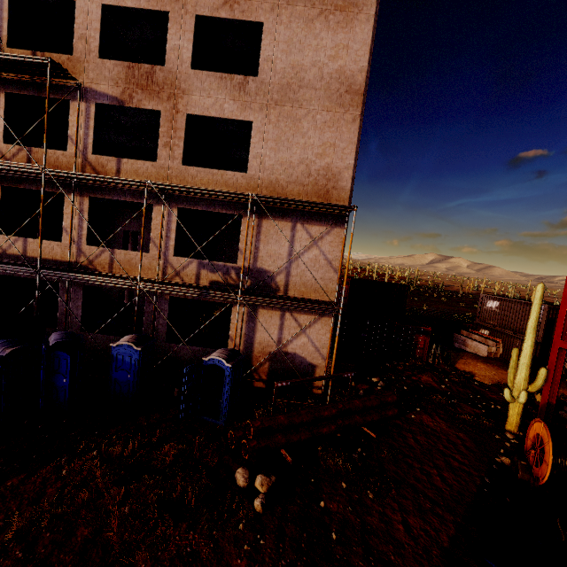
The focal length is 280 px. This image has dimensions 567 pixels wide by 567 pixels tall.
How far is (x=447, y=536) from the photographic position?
265 inches

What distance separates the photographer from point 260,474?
7496 mm

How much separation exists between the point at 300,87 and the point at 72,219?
1147 centimetres

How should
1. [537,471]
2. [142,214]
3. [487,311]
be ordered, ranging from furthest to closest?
[487,311]
[142,214]
[537,471]

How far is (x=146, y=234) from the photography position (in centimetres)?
2072

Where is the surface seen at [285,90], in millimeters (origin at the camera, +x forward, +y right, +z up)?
(12078, 94, 8209)

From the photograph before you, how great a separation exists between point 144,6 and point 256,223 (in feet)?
33.3

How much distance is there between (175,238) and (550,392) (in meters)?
18.7

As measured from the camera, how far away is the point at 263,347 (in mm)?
13016

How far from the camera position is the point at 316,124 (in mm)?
12164

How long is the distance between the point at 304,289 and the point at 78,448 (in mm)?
9343

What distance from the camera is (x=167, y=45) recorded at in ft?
39.5

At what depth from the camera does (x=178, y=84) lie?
12164mm

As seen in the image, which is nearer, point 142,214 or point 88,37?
point 88,37

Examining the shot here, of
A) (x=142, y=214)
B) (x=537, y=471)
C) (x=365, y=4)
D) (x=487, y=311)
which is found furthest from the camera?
(x=487, y=311)

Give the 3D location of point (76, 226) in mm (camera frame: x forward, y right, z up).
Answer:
(12758, -9309, 2571)

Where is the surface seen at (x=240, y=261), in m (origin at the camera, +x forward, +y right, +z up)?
(12.72, -1.93, 0.97)

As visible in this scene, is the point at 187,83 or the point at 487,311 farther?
the point at 487,311

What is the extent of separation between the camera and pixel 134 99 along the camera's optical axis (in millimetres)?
12258

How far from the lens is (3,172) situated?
12.6m

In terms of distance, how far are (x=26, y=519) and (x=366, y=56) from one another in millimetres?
17966

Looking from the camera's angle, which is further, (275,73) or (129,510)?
(275,73)

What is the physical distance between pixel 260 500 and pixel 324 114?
45.0 ft
